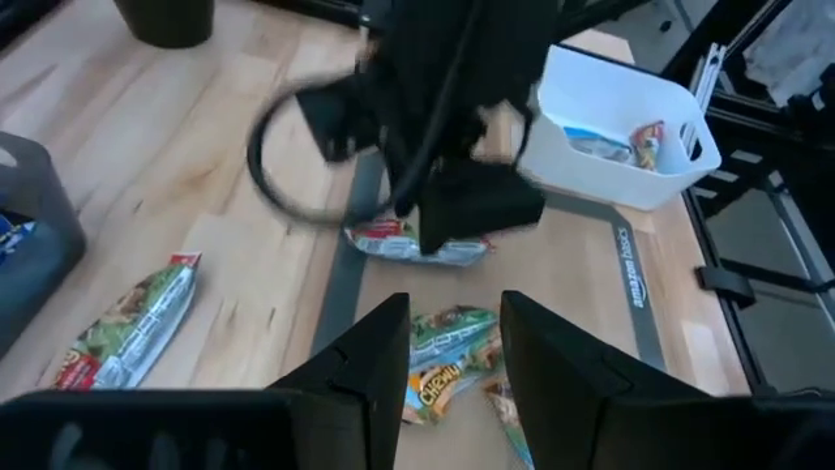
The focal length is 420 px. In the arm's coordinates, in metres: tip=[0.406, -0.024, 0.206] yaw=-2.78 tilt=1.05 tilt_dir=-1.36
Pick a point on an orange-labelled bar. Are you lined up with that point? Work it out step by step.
Orange-labelled bar: at (444, 380)
Going straight down, the gripper lands: below the picture
Gap right in the picture ≈ 0.050 m
Gap up in the picture ≈ 0.052 m
Picture right, in the arm's axes = (cos(yaw), sin(yaw)) = (cos(-2.78), sin(-2.78)) = (-0.935, -0.354)
Picture up, in the arm's axes = (-sin(yaw), cos(yaw)) = (0.354, -0.935)
Move = gap right × picture right + gap up × picture up = 0.050 × (-0.935, -0.354) + 0.052 × (0.354, -0.935) = (-0.028, -0.066) m
Target = tip + move = (0.406, -0.024) + (-0.028, -0.066) = (0.378, -0.090) m
Distance to move = √((-0.028)² + (-0.066)²) = 0.072 m
Lined up (within 0.02 m)? 0.072 ≥ 0.02, so no
